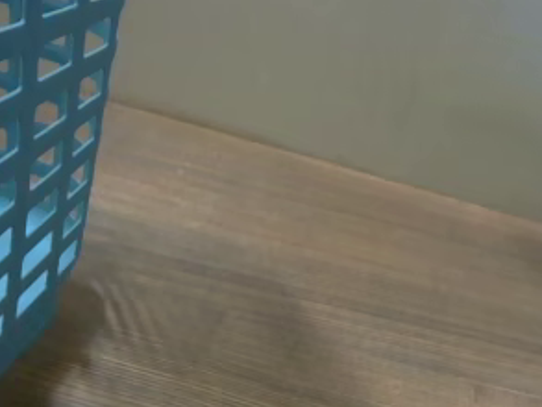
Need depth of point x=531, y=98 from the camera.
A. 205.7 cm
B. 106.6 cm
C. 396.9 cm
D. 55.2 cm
D. 55.2 cm
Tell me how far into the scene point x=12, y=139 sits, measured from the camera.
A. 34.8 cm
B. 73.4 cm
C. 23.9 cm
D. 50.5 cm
C. 23.9 cm
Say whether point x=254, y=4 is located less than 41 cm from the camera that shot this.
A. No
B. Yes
A. No
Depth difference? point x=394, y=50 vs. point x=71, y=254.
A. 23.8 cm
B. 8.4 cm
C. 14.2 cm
A. 23.8 cm
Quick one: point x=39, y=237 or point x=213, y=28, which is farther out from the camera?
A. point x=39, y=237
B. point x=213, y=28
B. point x=213, y=28
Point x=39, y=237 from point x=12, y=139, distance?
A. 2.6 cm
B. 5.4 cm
B. 5.4 cm
